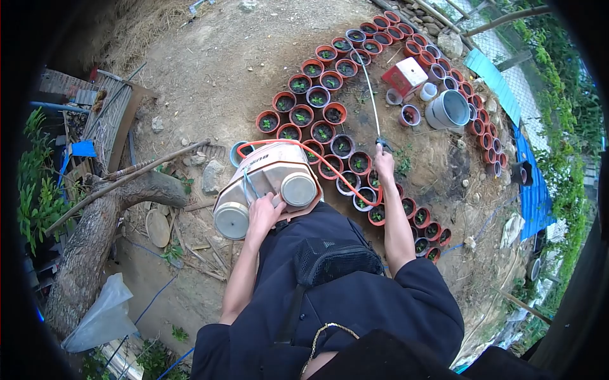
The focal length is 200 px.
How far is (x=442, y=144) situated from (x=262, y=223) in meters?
1.654

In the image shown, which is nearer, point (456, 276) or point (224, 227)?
point (224, 227)

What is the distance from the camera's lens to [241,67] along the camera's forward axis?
1.309 metres

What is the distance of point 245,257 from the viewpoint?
447 millimetres

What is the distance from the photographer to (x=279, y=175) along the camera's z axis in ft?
1.900

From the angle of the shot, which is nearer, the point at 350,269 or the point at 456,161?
the point at 350,269

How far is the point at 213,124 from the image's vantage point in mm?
1381

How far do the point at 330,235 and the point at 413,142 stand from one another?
51.95 inches

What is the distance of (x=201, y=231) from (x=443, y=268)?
7.727ft

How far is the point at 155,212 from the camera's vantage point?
1.341m

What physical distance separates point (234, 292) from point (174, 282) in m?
1.533

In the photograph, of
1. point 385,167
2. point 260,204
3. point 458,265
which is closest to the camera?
point 260,204

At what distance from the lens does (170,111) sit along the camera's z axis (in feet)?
4.406

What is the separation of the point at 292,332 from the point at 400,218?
1.424ft

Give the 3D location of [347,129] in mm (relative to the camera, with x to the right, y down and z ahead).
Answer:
(243, -495, 1419)

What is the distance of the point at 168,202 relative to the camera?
120.3 centimetres

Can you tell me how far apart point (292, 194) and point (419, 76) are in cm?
132.1

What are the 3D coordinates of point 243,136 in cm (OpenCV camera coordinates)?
(-55.8, -45.6, 141.4)

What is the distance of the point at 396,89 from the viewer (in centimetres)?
128.5

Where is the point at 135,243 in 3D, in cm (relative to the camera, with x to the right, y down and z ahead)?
(-193.6, 52.3, 137.9)

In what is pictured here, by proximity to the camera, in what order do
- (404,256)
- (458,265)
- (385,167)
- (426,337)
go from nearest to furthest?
1. (426,337)
2. (404,256)
3. (385,167)
4. (458,265)

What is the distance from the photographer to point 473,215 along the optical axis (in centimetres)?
154.4

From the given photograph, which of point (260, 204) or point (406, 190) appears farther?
point (406, 190)
